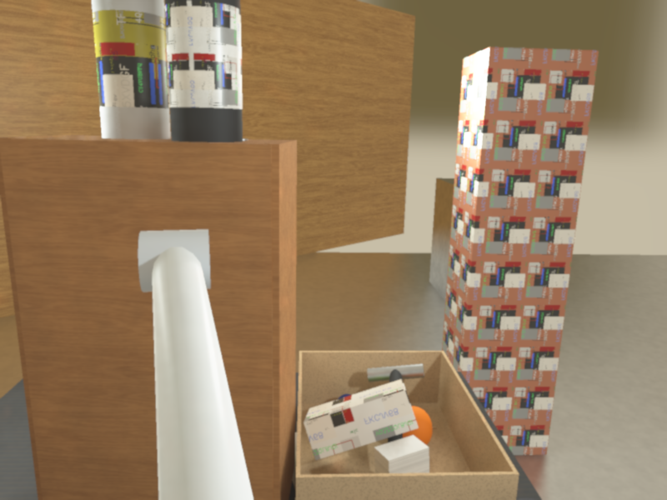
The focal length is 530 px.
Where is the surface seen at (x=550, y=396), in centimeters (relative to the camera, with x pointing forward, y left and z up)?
(206.2, -85.0, -57.3)

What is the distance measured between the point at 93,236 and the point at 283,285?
23.8 cm

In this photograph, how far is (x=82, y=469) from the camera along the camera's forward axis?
0.708 metres

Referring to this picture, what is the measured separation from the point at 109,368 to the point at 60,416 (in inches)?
3.94

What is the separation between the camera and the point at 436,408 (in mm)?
1096

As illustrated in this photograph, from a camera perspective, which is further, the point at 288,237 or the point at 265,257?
the point at 288,237

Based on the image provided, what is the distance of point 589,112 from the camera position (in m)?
1.815

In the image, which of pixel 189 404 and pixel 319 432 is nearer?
pixel 189 404

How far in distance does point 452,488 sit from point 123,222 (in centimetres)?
54.8

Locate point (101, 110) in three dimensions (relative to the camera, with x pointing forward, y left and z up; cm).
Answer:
(69.0, 30.4, 18.3)

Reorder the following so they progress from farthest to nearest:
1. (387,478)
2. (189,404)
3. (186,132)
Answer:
(387,478) > (186,132) > (189,404)

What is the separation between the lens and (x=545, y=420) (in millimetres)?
2085

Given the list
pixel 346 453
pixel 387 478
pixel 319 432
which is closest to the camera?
pixel 387 478

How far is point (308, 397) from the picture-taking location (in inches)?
43.35

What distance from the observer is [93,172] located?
2.017 feet

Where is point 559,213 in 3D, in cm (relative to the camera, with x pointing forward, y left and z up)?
(189.3, -81.1, 13.0)

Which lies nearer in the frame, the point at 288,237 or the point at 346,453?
the point at 288,237

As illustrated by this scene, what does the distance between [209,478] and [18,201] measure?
0.535 meters

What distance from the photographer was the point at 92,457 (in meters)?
0.703

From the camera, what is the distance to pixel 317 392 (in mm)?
1099

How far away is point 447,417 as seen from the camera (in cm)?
104.5

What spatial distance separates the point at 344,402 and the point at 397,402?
0.102 meters

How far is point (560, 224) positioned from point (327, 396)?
4.010 feet
